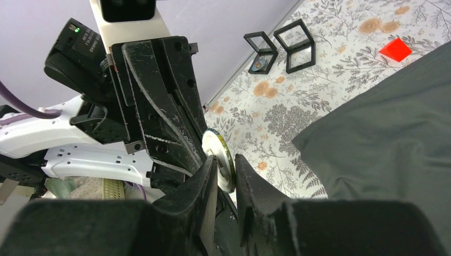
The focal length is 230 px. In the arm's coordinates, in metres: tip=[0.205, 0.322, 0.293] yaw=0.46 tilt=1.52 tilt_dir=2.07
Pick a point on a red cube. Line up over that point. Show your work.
Red cube: at (395, 49)
Where the gripper would land: (354, 233)
Offset right in the image ≈ 0.157 m
Offset up in the image ≈ 0.277 m
Image right, in the arm's axes = (cos(yaw), sin(yaw)) = (cos(0.46), sin(0.46)) = (0.896, 0.444)
Image up, in the arm's axes = (-sin(yaw), cos(yaw)) = (-0.444, 0.896)
Move = offset right * image right + offset up * image up = 0.157 * (0.896, 0.444) + 0.277 * (-0.444, 0.896) = (0.018, 0.318) m
Goal = tip + move = (0.205, 0.322) + (0.018, 0.318) = (0.223, 0.640) m
Length of the move = sqrt(0.018^2 + 0.318^2) = 0.319 m
Lined up to begin with (within 0.02 m)? 0.319 >= 0.02, so no
